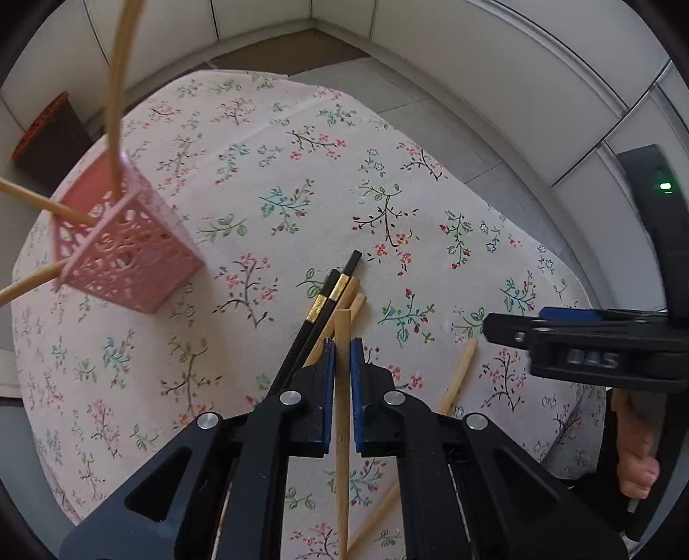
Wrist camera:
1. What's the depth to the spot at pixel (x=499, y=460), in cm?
5.0 centimeters
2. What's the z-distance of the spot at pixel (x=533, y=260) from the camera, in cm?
21.6 centimeters
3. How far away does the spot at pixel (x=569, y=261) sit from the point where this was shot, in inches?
21.2 inches
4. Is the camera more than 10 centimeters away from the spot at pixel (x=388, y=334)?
yes
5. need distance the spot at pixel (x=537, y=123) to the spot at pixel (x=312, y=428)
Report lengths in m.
0.695 meters
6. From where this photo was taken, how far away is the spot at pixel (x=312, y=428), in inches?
2.7 inches
